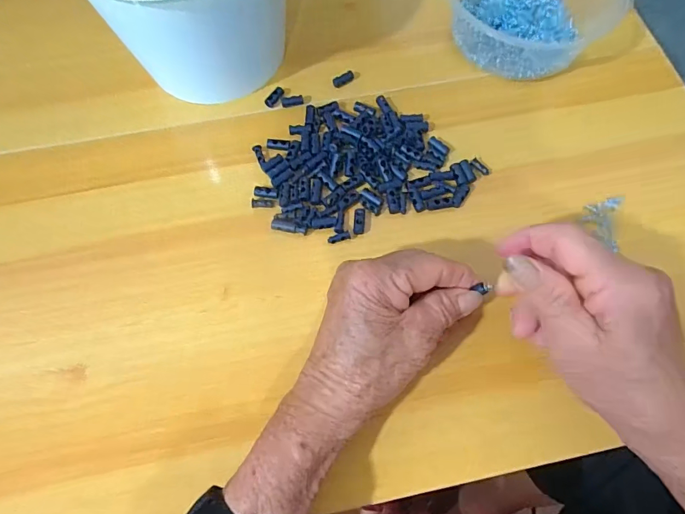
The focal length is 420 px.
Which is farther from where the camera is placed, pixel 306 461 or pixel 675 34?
pixel 675 34

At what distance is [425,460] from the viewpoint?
253 mm

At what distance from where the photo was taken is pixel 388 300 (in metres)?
0.23

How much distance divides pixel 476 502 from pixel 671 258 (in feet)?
1.60

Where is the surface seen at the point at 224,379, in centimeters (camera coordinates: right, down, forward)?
(-7.6, 7.9, 27.2)

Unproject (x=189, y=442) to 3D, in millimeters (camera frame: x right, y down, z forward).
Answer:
(-93, 112, 256)

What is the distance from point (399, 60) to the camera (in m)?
0.36

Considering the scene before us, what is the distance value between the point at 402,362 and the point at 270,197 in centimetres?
15.9

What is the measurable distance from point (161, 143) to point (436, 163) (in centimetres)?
21.0

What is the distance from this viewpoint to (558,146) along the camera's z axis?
33.0cm

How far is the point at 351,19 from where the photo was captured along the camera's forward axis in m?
0.39

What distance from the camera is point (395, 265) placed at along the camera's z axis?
0.23 m

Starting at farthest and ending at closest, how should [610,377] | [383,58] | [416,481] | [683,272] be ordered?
[383,58] > [683,272] > [416,481] > [610,377]

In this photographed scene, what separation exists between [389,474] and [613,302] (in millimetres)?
156

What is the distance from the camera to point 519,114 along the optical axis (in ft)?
1.10

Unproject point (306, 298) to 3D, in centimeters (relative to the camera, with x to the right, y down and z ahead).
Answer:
(-2.5, 2.8, 28.9)

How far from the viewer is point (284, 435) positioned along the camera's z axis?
212 mm

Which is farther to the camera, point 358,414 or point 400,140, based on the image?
point 400,140

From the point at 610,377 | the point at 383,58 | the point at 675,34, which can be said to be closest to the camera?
the point at 610,377

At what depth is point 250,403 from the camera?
26.6 cm

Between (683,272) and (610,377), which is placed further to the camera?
(683,272)

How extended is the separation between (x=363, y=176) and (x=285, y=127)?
75 millimetres

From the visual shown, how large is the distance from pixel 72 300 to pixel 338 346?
19.4 cm
